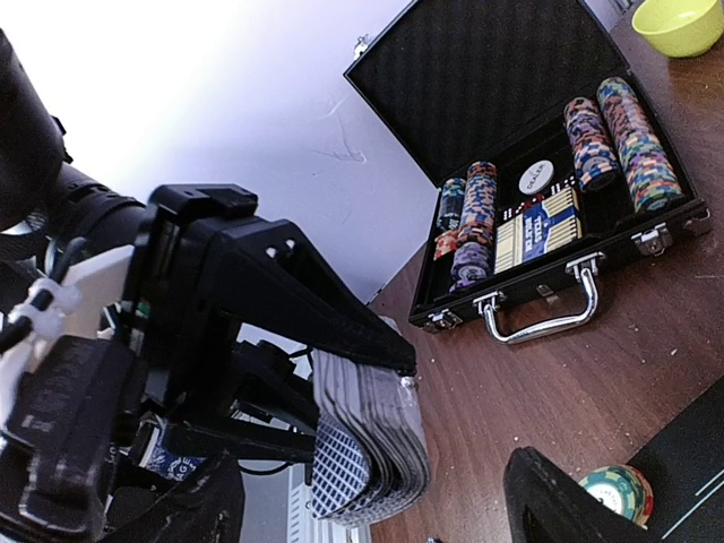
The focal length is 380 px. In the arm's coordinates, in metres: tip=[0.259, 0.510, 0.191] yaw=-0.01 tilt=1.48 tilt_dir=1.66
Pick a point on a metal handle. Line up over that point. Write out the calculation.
Metal handle: pixel (584, 268)
Spot straight below the gripper: (395, 482)
Gap right in the image ≈ 0.076 m
Gap up in the image ≈ 0.164 m
Image right, in the arm's axes = (cos(yaw), sin(yaw)) = (cos(-0.01), sin(-0.01)) = (1.000, -0.010)
Image up, in the arm's axes = (-sin(yaw), cos(yaw)) = (0.010, 1.000)
Move = gap right × image right + gap up × image up = 0.076 × (1.000, -0.010) + 0.164 × (0.010, 1.000) = (0.078, 0.163) m
Goal = tip + move = (0.259, 0.510) + (0.078, 0.163) = (0.337, 0.673) m
Length of the move = √(0.078² + 0.163²) = 0.181 m
Lined up to begin with (within 0.02 m)? 0.181 ≥ 0.02, so no
